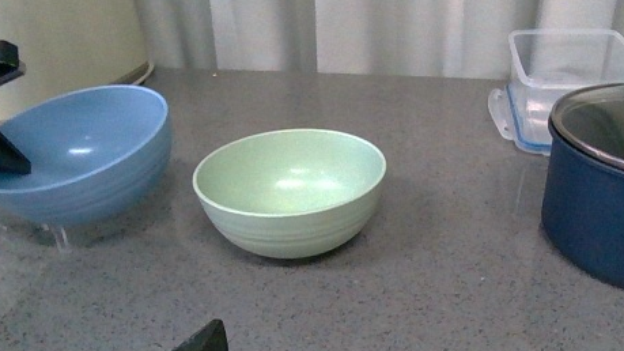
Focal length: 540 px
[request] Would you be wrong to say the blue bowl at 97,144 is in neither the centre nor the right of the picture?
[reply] No.
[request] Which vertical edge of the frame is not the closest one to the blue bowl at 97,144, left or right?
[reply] Right.
